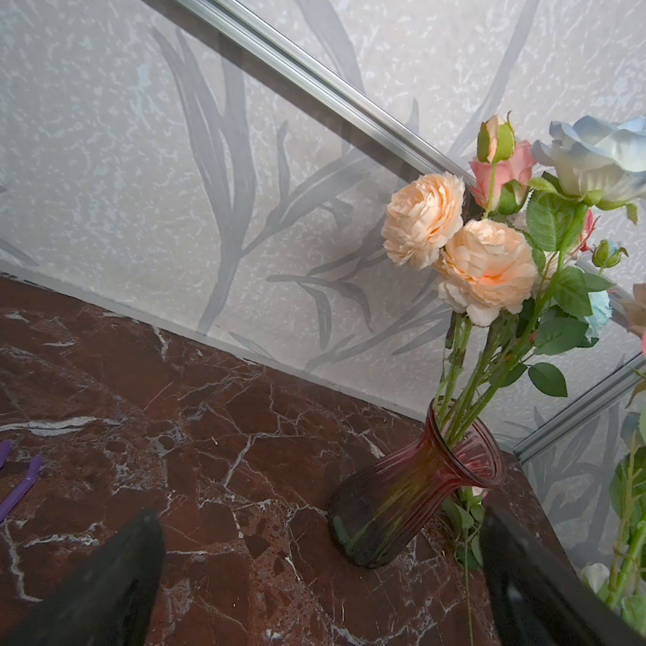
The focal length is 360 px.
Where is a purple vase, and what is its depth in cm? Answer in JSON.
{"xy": [388, 499], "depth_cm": 42.5}
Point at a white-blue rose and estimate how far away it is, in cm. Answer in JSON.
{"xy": [618, 160], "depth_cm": 23.8}
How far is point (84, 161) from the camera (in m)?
0.447
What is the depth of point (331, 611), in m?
0.406
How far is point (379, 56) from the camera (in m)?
0.415
